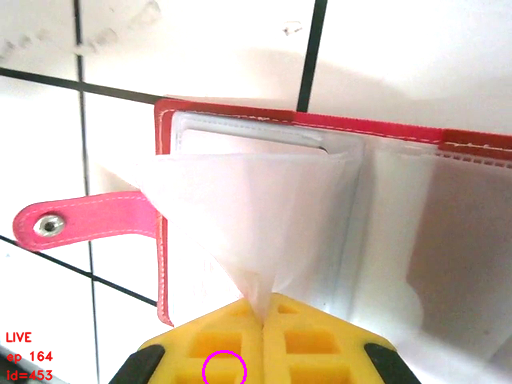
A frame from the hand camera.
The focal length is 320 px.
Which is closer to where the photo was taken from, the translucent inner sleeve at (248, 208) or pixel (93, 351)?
the translucent inner sleeve at (248, 208)
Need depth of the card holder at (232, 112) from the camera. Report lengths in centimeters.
11.5 cm
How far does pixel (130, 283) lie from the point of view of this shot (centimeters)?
16.2 cm
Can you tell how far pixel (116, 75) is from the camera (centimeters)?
13.0 cm
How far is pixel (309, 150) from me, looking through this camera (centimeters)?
10.2 cm
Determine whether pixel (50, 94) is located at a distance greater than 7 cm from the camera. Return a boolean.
true
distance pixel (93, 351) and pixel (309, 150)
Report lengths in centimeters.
18.6 cm
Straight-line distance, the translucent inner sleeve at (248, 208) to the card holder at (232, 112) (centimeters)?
4.4 cm
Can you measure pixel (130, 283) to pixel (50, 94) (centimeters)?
9.9 cm
